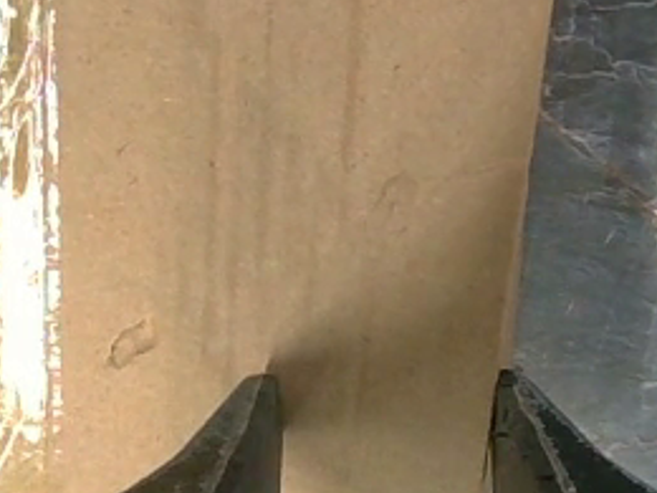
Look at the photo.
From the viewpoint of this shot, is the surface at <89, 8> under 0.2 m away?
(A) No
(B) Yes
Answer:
B
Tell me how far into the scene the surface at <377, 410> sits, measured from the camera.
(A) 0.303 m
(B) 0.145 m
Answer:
B
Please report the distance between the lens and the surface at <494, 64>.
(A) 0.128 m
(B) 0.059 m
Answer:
A
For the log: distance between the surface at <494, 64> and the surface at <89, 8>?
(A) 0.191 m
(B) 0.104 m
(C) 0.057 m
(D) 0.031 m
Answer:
C
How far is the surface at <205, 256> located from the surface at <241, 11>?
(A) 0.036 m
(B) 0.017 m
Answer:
A
